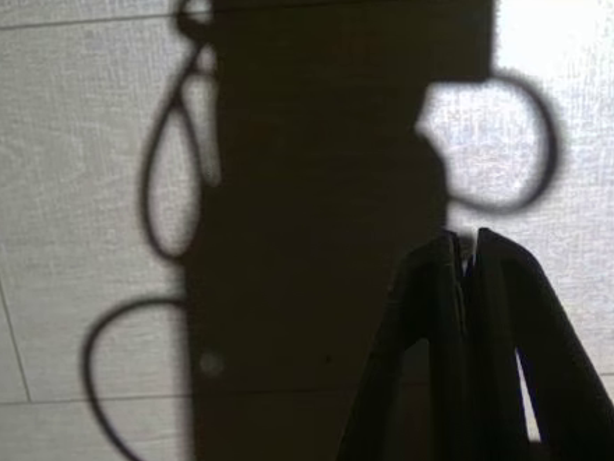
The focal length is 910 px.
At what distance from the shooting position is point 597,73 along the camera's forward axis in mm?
413

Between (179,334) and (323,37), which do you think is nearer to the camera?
(323,37)

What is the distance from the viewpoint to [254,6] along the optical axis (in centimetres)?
42.0

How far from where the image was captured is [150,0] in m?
0.42

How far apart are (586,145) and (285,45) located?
147mm

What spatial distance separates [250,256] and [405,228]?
0.08 meters

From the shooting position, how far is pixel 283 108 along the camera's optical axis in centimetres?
43.3

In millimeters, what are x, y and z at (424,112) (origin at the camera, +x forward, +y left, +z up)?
(427, -56, 55)

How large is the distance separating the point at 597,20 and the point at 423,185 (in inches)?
4.27

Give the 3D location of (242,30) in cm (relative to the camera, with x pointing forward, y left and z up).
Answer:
(42.4, 2.8, 9.0)

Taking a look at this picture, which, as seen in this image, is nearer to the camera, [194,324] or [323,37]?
[323,37]

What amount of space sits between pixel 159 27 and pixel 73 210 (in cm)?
10.1

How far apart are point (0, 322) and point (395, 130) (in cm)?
22.9

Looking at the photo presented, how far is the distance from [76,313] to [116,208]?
0.208 ft

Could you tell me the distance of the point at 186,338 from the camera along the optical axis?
478 mm

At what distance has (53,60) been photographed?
43.9 cm

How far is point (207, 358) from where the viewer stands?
0.48 meters

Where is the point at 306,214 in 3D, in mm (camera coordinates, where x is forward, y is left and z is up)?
(449, -1, 8)

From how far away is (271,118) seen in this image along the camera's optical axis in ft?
1.43

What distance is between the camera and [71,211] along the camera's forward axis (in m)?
0.46
